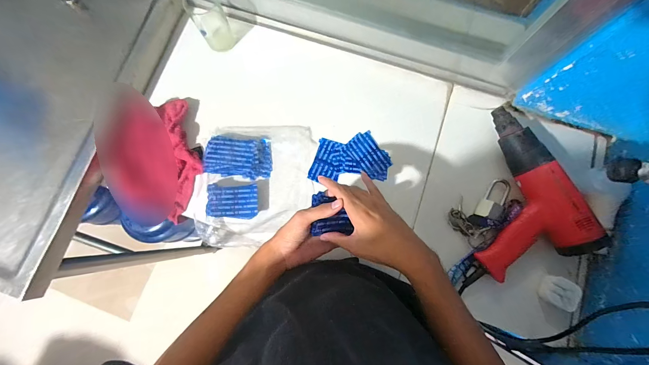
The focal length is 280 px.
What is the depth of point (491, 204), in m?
0.494
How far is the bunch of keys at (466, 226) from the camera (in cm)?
50.0
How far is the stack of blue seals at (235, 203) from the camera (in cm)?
50.8
